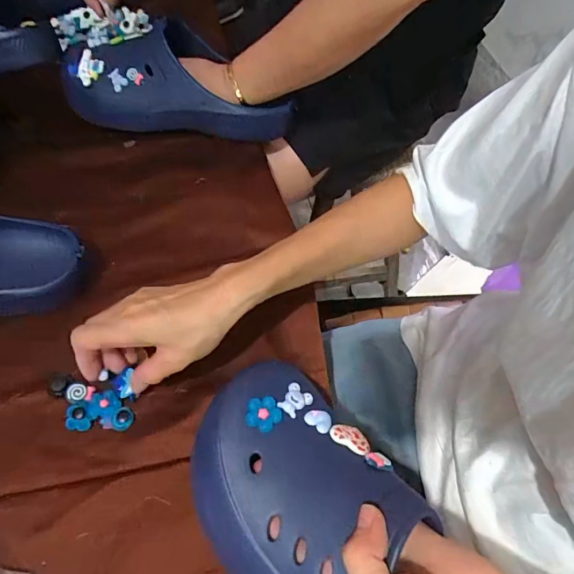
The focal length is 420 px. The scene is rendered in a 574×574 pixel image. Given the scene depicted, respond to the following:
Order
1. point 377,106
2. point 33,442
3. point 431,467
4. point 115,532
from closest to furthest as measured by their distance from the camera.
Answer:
point 115,532 → point 33,442 → point 431,467 → point 377,106

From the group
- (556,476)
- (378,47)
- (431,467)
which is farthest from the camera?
(378,47)

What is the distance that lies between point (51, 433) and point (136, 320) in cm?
13.7

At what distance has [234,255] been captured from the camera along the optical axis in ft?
1.479

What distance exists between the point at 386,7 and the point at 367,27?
0.079 ft

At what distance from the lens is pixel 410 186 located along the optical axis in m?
0.376

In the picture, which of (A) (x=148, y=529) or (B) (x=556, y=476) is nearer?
(B) (x=556, y=476)

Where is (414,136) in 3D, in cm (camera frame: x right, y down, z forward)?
(21.0, -24.7, 69.9)

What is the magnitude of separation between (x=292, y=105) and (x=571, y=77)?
34.8 cm

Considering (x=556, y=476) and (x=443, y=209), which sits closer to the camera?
(x=556, y=476)

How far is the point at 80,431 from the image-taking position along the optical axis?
13.90 inches

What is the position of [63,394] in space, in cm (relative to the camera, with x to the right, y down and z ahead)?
(-19.5, 9.3, 37.0)

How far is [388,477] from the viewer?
26.6 cm

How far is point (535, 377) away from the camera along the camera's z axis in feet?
1.015

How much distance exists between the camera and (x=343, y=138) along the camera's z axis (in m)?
0.600

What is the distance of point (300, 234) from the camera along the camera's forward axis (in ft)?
1.151

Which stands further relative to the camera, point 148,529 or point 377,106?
point 377,106

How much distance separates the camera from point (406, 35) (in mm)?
489

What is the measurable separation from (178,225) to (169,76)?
0.638 feet

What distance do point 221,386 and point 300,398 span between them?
3.67 inches

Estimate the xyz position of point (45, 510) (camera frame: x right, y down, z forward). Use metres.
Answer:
(-0.185, 0.172, 0.325)

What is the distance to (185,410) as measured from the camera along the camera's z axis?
1.187 ft

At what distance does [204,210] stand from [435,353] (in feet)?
0.968
